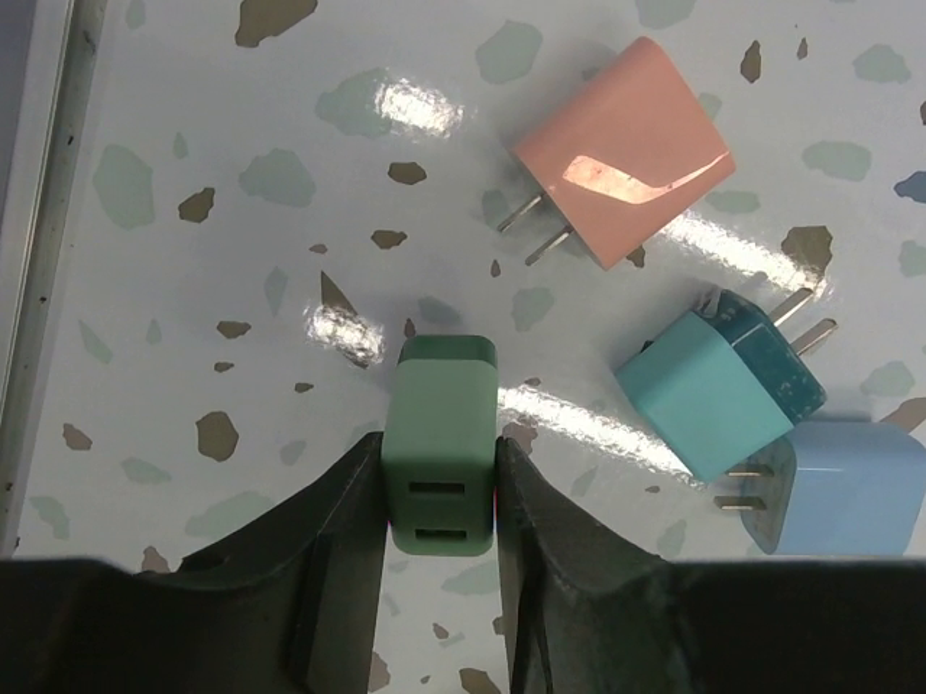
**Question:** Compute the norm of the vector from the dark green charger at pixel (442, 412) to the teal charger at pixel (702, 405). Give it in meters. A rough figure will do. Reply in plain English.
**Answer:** The real-world distance between the dark green charger at pixel (442, 412) and the teal charger at pixel (702, 405) is approximately 0.08 meters.

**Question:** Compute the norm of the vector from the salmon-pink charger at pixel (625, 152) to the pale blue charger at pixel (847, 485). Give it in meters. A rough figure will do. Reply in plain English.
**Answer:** The real-world distance between the salmon-pink charger at pixel (625, 152) and the pale blue charger at pixel (847, 485) is approximately 0.12 meters.

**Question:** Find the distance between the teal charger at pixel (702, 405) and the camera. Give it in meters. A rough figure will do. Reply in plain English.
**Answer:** The camera is separated from the teal charger at pixel (702, 405) by 0.16 meters.

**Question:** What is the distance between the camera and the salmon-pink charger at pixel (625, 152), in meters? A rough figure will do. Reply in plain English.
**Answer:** The camera is separated from the salmon-pink charger at pixel (625, 152) by 0.14 meters.

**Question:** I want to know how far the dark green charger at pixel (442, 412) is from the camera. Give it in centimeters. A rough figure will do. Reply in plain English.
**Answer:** From where the picture was taken, the dark green charger at pixel (442, 412) is about 13 centimeters away.

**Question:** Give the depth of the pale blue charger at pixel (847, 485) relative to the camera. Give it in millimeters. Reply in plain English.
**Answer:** The pale blue charger at pixel (847, 485) appears at a camera distance of 169 millimeters.

